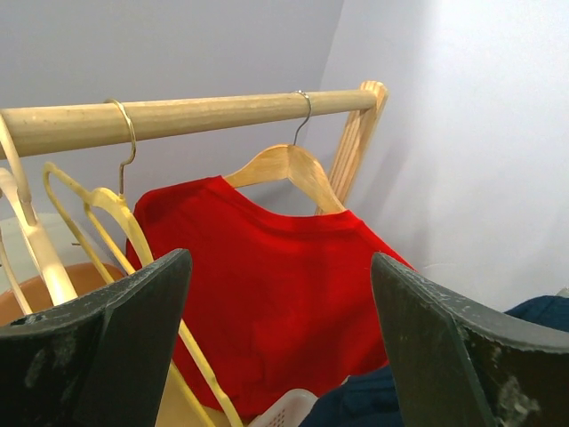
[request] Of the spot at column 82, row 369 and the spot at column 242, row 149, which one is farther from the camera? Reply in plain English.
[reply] the spot at column 242, row 149
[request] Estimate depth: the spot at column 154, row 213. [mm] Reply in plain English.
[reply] That's 520 millimetres.
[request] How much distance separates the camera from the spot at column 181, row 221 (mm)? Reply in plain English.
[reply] The camera is 509 millimetres from the spot at column 181, row 221.
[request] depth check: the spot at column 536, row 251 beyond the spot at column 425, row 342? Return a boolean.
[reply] true
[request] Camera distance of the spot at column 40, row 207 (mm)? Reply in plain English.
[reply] Maybe 609 millimetres.
